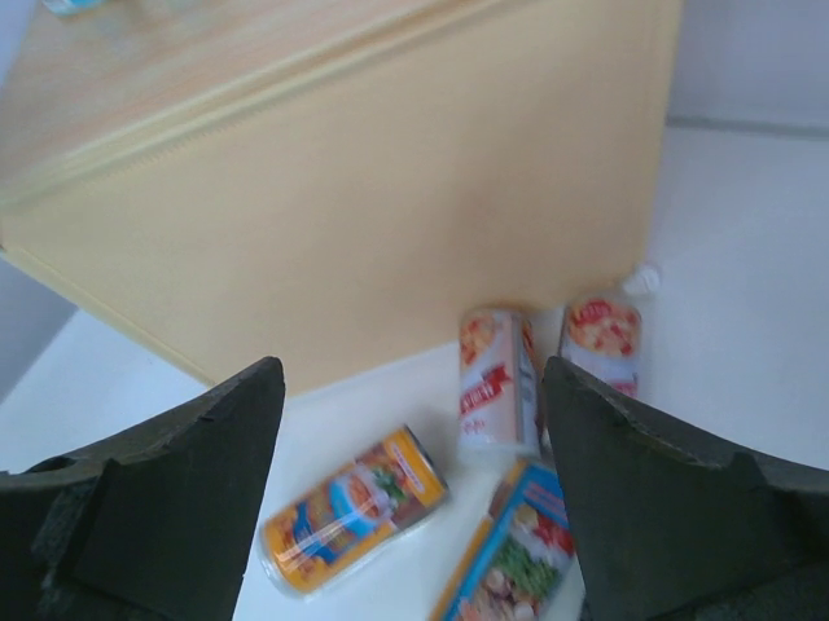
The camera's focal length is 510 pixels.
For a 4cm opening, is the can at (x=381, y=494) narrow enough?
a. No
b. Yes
a
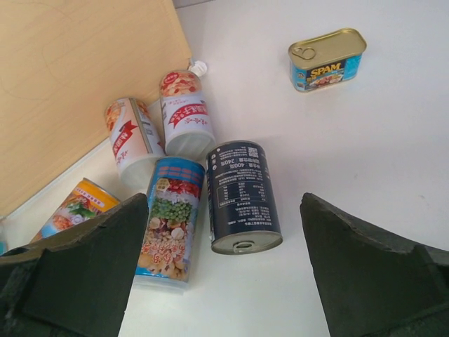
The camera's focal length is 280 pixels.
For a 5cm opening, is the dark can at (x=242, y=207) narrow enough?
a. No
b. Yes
a
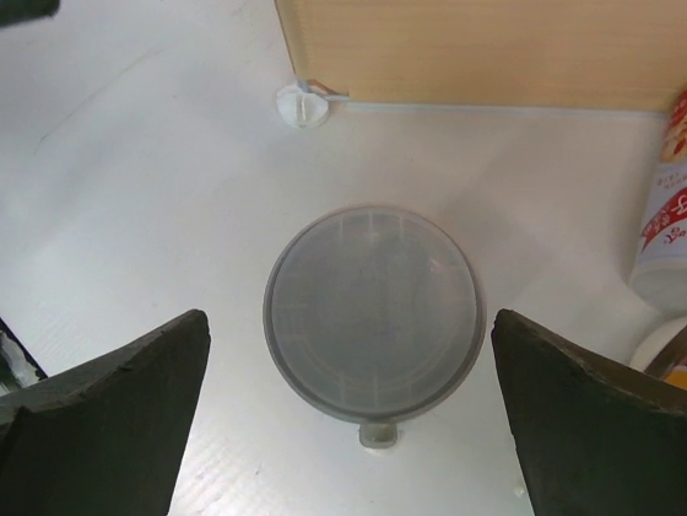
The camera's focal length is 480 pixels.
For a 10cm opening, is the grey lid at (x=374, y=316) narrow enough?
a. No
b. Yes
b
